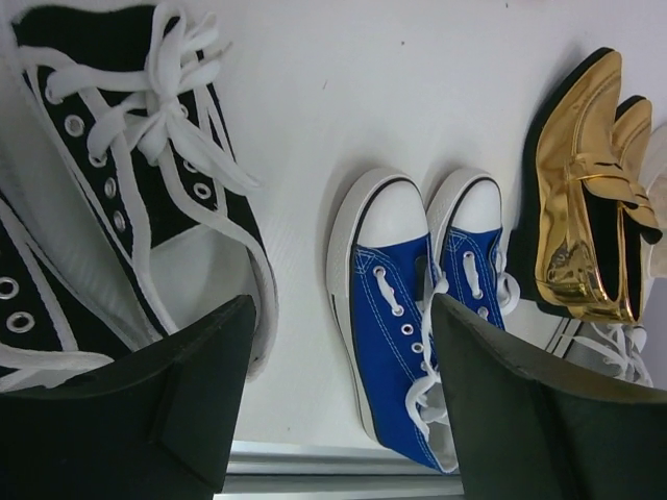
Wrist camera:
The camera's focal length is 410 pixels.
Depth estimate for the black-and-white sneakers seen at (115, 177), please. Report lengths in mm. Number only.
162
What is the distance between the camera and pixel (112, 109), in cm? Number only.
16.5
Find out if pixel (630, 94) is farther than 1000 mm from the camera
no
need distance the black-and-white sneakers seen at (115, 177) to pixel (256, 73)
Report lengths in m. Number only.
0.144
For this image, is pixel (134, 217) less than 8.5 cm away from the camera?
no
